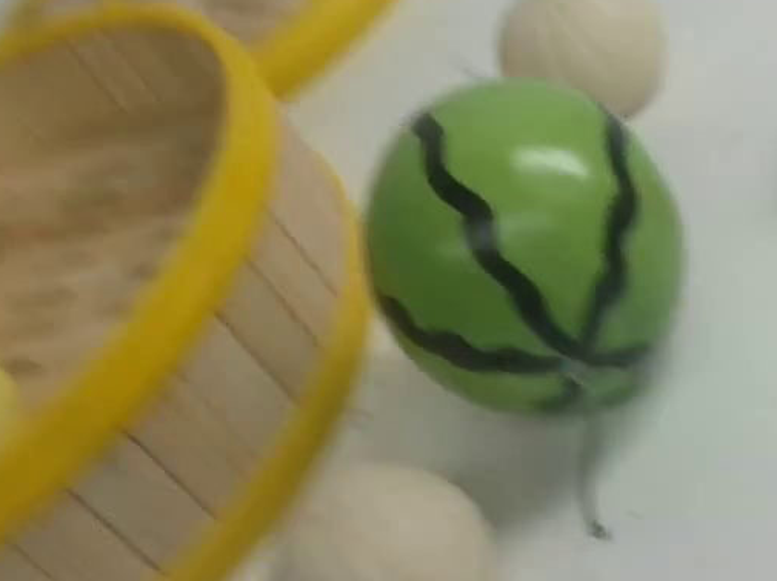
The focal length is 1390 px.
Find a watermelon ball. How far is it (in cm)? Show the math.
Position in the image: (525, 240)
Edges: (524, 82), (524, 411)
Span in pixels = 411 - 82 = 329 px
True span ≈ 7.3 cm
Depth = focal length · true span / span in pixels = 1390 · 7.3 / 329 = 30.8 cm
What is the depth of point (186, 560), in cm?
35.0
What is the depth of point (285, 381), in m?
0.362
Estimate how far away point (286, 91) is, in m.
0.507
